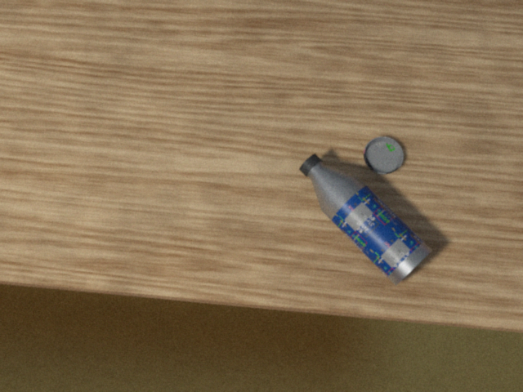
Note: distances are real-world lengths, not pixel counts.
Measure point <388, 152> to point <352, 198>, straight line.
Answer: ~12.0 cm
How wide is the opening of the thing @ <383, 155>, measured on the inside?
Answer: ~5.1 cm
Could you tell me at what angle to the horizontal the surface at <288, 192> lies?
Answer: ~0 deg
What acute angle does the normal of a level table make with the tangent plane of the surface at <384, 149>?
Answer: ~90 deg
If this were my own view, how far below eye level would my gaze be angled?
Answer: ~73 deg
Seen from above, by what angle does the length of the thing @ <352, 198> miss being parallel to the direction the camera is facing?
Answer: ~44 deg
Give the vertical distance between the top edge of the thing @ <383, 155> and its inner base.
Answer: ~0.8 cm
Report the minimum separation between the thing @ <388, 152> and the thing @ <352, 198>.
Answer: ~3.3 cm
